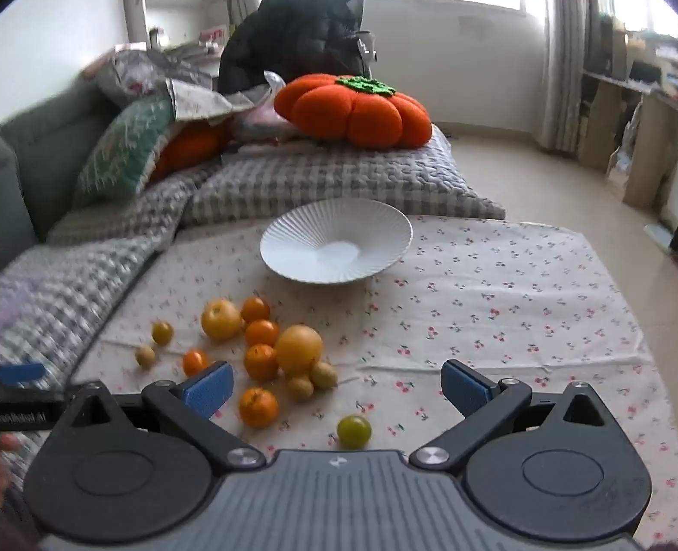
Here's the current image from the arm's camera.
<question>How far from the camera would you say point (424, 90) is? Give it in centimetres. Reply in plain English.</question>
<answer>Relative to the camera, point (424, 90) sits at a depth of 206.5 centimetres.</answer>
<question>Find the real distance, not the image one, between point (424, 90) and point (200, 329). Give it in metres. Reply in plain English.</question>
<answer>From point (424, 90) to point (200, 329) it is 2.373 metres.</answer>
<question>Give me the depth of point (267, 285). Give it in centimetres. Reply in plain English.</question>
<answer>From the viewpoint of this photo, point (267, 285) is 44.1 centimetres away.</answer>
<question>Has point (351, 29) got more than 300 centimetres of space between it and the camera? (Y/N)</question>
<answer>N</answer>
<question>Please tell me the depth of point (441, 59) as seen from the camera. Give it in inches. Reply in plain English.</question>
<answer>The estimated depth of point (441, 59) from the camera is 73.3 inches.</answer>
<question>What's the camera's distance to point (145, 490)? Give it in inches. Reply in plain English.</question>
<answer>From where the picture was taken, point (145, 490) is about 1.5 inches away.</answer>
